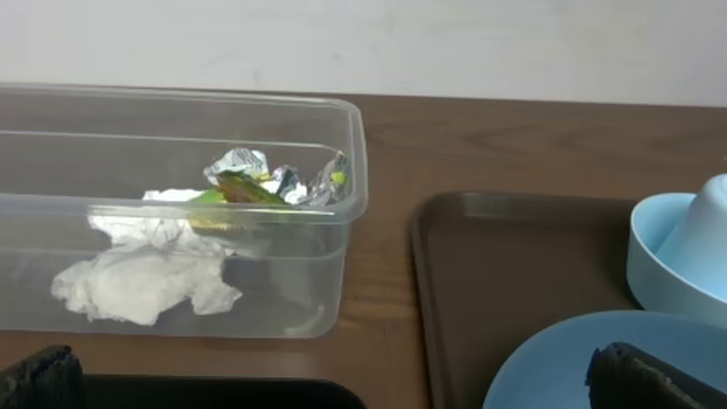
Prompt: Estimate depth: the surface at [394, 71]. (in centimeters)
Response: 59.7 cm

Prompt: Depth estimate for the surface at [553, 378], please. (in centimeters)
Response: 26.1 cm

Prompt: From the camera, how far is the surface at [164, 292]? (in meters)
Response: 0.287 m

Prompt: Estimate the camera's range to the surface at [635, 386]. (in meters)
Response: 0.084 m

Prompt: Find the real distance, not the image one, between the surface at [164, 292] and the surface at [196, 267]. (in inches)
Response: 1.2 in

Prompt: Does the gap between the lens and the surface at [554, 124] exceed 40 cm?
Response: yes

